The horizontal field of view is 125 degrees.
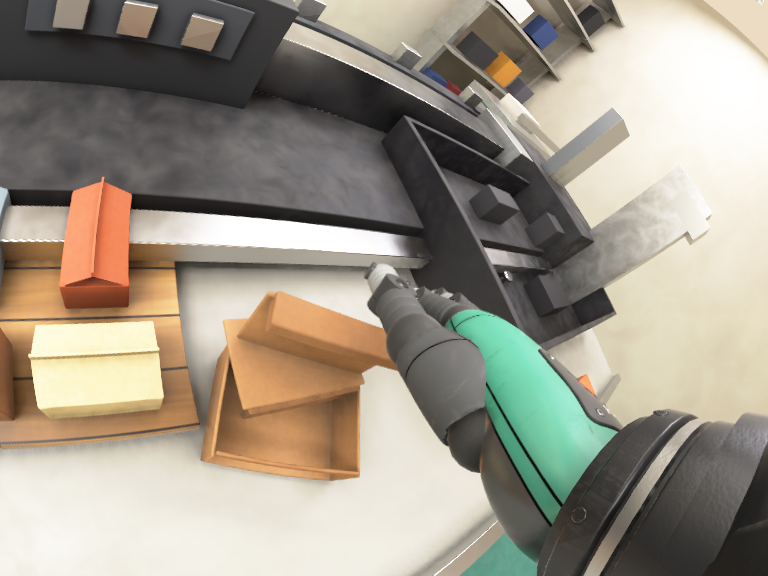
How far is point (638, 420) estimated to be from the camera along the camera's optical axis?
63 millimetres

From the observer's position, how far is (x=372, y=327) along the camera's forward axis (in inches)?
10.11

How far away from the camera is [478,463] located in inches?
3.40

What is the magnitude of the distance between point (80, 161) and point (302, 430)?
0.347 metres

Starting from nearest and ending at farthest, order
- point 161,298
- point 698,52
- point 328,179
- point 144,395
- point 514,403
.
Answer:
point 514,403, point 144,395, point 161,298, point 328,179, point 698,52

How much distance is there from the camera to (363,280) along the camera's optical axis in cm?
48.8

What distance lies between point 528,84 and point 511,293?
2866mm

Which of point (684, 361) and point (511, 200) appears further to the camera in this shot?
point (684, 361)

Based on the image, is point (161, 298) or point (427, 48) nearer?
point (161, 298)

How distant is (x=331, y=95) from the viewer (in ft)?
1.697

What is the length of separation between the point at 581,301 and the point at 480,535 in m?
0.852

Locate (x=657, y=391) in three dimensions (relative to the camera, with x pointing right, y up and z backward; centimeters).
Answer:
(207.1, -78.4, -201.4)

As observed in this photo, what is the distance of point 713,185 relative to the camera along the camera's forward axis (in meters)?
1.662

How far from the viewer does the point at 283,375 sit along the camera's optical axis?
278 millimetres

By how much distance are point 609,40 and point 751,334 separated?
8.627ft

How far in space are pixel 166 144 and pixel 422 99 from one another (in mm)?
463

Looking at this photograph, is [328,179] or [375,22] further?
[375,22]

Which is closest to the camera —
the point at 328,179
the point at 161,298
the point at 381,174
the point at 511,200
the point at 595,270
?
the point at 161,298

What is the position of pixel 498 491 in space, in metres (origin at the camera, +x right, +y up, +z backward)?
(0.027, -0.049, -0.071)

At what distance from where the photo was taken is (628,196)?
2.187 meters

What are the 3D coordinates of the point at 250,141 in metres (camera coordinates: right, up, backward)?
(-0.168, 0.185, -0.395)

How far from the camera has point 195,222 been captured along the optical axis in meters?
0.305

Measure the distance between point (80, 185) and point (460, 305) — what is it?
1.094ft
